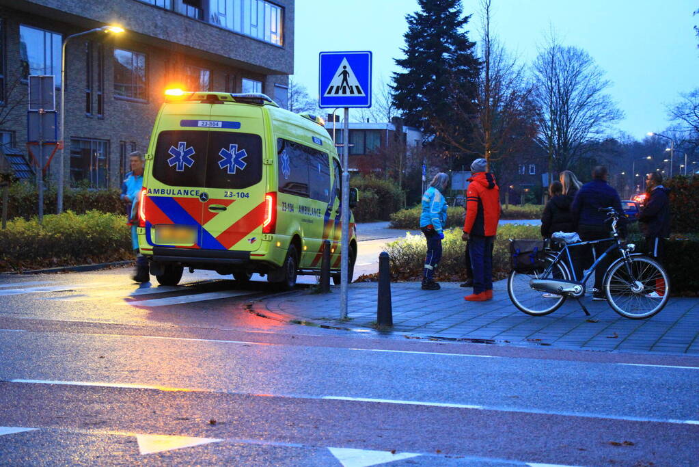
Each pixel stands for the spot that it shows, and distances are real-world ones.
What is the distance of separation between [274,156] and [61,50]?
23.8 meters

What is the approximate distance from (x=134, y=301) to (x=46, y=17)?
77.4ft

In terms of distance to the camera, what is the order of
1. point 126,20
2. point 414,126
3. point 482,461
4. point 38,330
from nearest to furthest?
point 482,461
point 38,330
point 126,20
point 414,126

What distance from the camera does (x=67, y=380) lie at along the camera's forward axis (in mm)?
6402

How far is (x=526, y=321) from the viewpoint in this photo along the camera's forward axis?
10.4 metres

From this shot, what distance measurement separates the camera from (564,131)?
64.4 m

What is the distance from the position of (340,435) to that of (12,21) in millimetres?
29510

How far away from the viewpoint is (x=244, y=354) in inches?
303

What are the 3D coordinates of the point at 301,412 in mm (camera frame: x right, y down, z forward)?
(-296, 1108, 5570)

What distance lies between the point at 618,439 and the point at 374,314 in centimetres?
597

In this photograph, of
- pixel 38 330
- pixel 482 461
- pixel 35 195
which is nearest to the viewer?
pixel 482 461

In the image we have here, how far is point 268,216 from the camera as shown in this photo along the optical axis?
12.5m

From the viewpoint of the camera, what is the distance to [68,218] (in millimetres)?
20000

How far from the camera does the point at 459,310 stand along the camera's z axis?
37.3ft

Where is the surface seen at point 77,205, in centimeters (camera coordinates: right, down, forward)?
(-843, -87, 2791)

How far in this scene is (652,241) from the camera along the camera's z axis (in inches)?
512

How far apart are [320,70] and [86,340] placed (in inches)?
166

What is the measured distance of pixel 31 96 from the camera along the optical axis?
19.8 metres

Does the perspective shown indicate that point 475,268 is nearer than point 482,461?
No

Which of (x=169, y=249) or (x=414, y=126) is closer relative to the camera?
(x=169, y=249)

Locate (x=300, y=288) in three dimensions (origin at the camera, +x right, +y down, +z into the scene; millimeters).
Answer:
(-803, 916, 14891)

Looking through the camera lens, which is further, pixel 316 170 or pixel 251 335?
pixel 316 170

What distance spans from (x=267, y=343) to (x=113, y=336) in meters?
1.51
